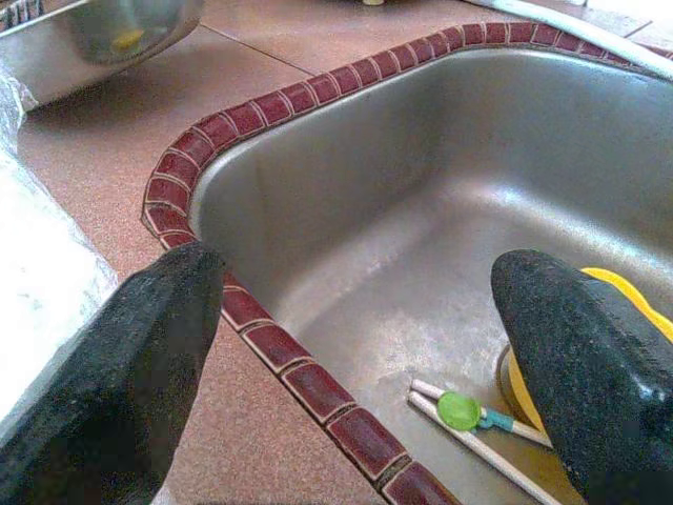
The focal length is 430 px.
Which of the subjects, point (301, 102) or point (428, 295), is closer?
point (301, 102)

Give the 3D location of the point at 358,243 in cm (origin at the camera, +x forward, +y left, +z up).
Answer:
(35.1, -2.1, 0.2)

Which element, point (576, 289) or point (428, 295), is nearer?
point (576, 289)

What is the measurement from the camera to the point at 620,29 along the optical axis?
0.32m

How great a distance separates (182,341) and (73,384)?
0.81 inches

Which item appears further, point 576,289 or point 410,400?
point 410,400

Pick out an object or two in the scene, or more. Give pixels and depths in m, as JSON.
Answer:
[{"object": "green joiner", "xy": [473, 416], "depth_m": 0.270}]

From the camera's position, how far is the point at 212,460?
10.7cm

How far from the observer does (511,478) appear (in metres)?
0.24

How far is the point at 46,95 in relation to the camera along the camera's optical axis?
21.0cm

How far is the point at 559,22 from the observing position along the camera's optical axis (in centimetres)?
31.0

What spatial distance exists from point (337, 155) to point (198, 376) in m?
0.22

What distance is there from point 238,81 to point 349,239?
14.7 cm

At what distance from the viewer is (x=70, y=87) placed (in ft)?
0.69

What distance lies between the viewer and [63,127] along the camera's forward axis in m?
0.23

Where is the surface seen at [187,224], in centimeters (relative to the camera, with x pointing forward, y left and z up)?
(18.2, 6.3, 0.9)

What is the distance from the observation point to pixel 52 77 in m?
0.20

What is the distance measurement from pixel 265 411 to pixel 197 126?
16.1 cm
